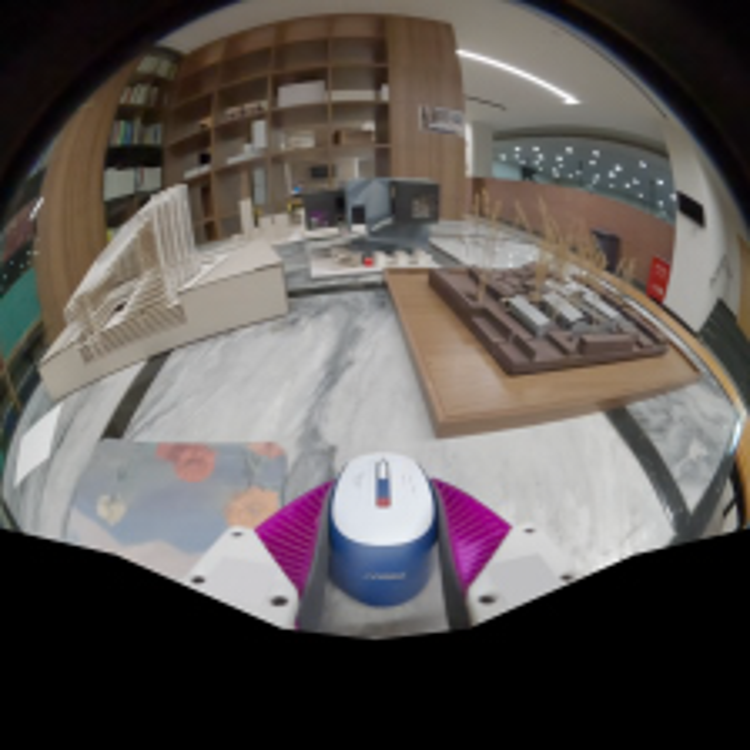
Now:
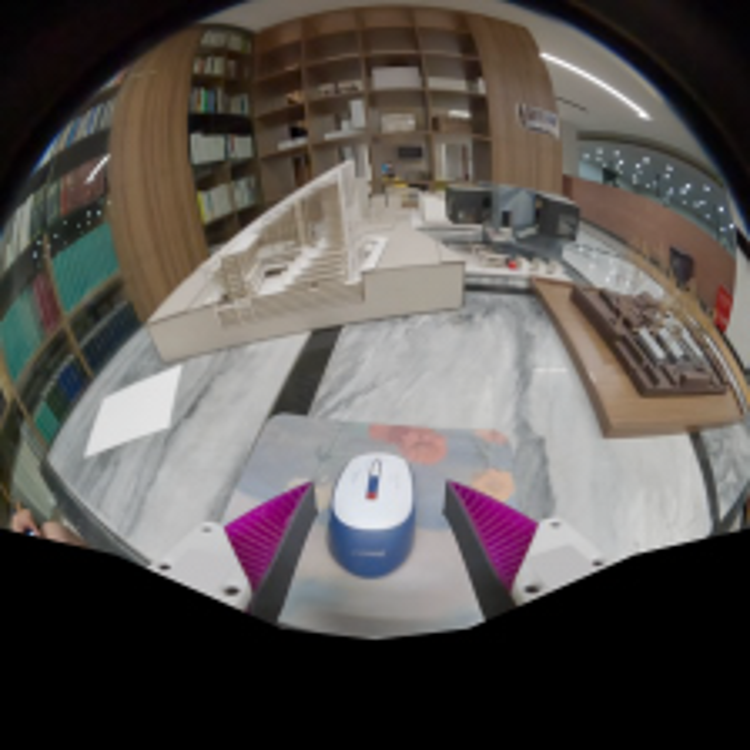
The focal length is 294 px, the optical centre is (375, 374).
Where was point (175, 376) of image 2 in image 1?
[56, 412]
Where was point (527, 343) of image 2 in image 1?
[351, 338]
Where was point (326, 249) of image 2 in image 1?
[152, 274]
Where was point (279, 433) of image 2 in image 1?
[100, 456]
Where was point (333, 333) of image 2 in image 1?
[163, 357]
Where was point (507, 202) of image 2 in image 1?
[357, 196]
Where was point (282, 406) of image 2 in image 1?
[109, 432]
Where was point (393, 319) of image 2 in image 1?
[217, 336]
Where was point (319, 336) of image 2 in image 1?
[154, 362]
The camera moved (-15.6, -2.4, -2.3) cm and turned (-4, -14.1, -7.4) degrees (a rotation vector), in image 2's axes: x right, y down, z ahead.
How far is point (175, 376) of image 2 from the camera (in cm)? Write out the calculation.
Match in image 1: (56, 412)
Lens distortion: too large to triangulate
Estimated depth ≈ 39.2 cm
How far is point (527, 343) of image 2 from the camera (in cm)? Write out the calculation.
Match in image 1: (351, 338)
Lens distortion: too large to triangulate
Estimated depth ≈ 39.5 cm
